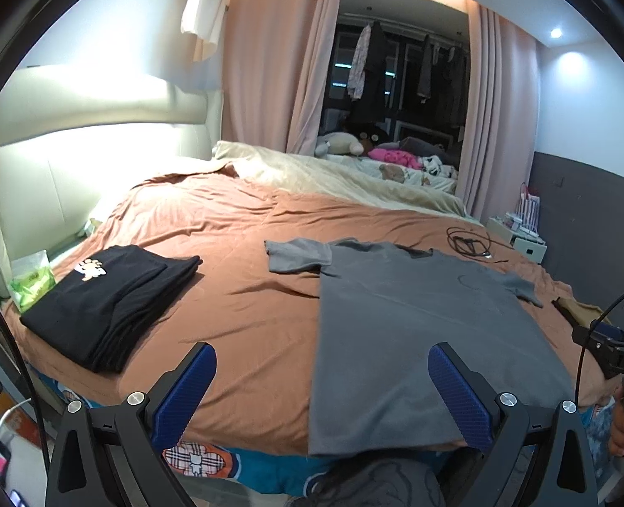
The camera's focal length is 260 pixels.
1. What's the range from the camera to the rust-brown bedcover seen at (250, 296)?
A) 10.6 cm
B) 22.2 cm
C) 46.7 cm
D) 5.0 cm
C) 46.7 cm
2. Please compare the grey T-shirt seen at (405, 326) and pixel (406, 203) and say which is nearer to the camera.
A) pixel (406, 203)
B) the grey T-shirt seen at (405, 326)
B) the grey T-shirt seen at (405, 326)
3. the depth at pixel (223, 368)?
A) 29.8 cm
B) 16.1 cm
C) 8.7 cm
A) 29.8 cm
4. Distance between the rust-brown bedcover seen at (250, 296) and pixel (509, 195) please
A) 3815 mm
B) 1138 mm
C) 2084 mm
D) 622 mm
C) 2084 mm
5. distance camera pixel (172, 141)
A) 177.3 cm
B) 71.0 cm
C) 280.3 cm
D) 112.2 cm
D) 112.2 cm
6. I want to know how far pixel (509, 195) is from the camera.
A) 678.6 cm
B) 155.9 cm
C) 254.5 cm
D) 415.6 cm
B) 155.9 cm
